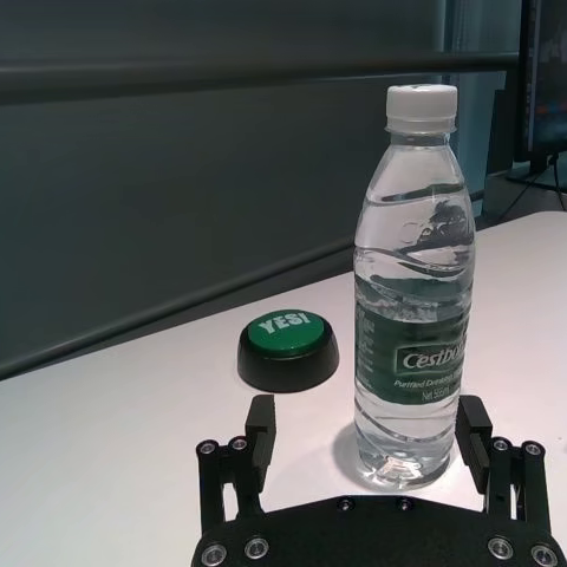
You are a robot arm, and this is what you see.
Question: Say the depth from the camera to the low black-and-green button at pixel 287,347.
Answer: 0.354 m or so.

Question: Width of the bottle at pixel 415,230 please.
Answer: 0.058 m or so.

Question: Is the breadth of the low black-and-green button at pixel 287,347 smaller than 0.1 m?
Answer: yes

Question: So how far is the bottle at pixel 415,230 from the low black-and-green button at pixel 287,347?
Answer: My estimate is 0.177 m.

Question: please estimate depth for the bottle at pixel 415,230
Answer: Depth: 0.212 m.

